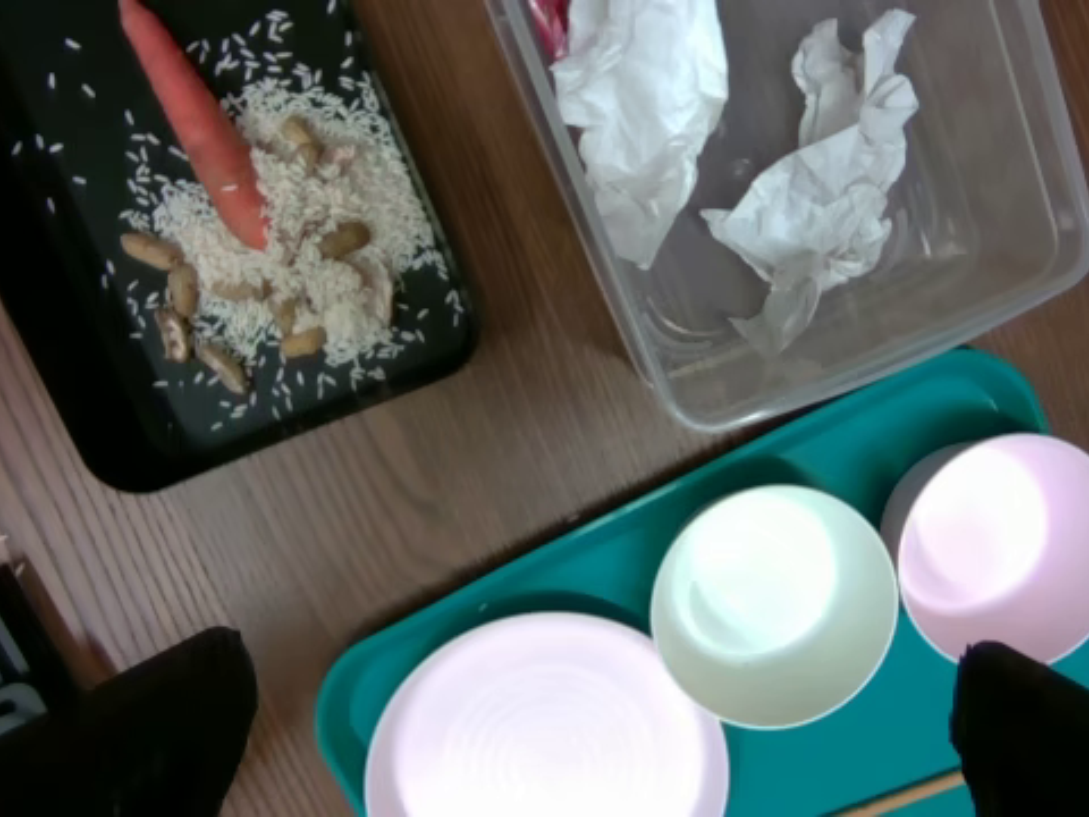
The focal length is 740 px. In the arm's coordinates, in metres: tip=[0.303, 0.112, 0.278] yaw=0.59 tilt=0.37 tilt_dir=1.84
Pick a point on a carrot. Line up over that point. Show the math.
Carrot: pixel (207, 135)
Going straight down, the gripper lands at: (536, 416)
Gap right in the picture ≈ -0.144 m
Gap up in the picture ≈ 0.128 m
Picture right, in the arm's axes = (cos(yaw), sin(yaw)) = (cos(0.59), sin(0.59)) = (0.831, 0.556)
Picture up, in the arm's axes = (-sin(yaw), cos(yaw)) = (-0.556, 0.831)
Move = gap right × picture right + gap up × picture up = -0.144 × (0.831, 0.556) + 0.128 × (-0.556, 0.831) = (-0.191, 0.026) m
Target = tip + move = (0.303, 0.112) + (-0.191, 0.026) = (0.112, 0.138) m
Length of the move = √((-0.191)² + 0.026²) = 0.193 m
Lined up to begin with (within 0.02 m)? 0.193 ≥ 0.02, so no
